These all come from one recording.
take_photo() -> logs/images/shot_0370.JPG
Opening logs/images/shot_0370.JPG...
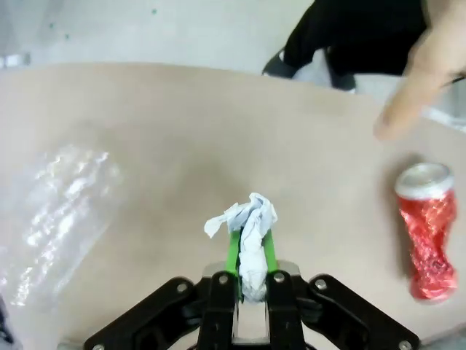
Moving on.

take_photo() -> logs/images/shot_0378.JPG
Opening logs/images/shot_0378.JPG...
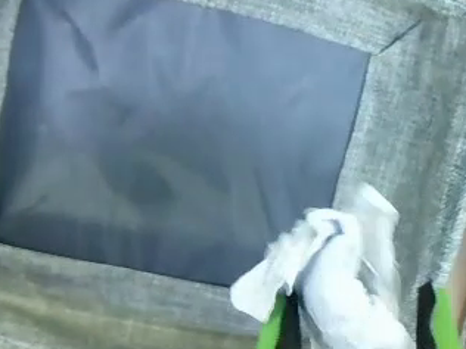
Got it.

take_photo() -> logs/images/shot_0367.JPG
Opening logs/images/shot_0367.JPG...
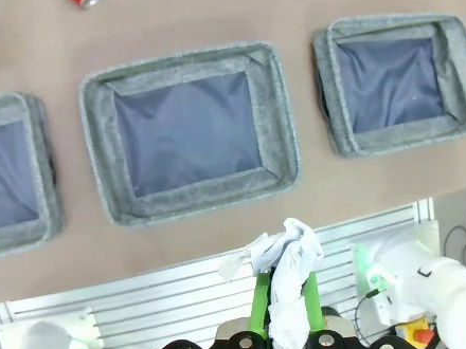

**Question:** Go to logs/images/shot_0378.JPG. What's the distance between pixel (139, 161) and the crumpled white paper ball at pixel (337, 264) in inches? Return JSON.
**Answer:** {"result_in": 7.5}

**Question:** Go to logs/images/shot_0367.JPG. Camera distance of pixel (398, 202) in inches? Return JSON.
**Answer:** {"result_in": 26.3}

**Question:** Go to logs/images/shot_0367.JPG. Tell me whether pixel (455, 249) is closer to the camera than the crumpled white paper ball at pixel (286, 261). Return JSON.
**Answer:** {"result": false}

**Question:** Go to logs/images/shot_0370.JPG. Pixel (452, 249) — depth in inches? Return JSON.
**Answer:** {"result_in": 8.6}

